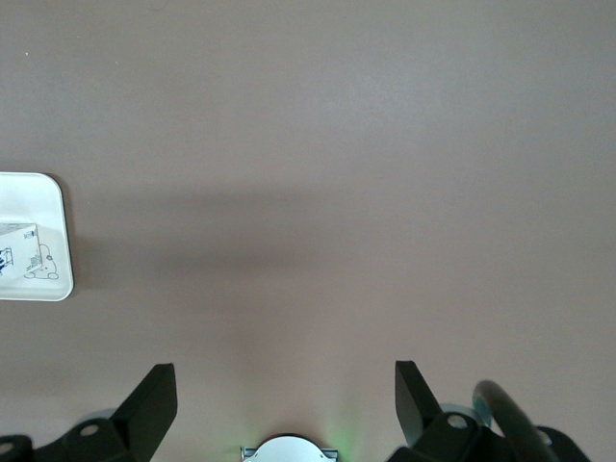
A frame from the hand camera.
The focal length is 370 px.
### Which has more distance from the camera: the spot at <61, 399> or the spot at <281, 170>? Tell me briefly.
The farther one is the spot at <61, 399>.

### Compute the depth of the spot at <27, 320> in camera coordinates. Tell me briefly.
I'd estimate 661 mm.

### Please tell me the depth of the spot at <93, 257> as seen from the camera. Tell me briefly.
Roughly 627 mm from the viewpoint.

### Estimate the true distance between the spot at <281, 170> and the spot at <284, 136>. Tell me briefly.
Looks like 53 mm.

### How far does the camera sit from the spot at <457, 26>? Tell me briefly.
Close to 523 mm.

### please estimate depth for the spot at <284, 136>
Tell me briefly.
The depth is 569 mm.

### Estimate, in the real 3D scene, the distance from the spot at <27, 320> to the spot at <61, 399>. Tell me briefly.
approx 169 mm

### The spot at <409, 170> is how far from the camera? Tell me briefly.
It's about 576 mm away.

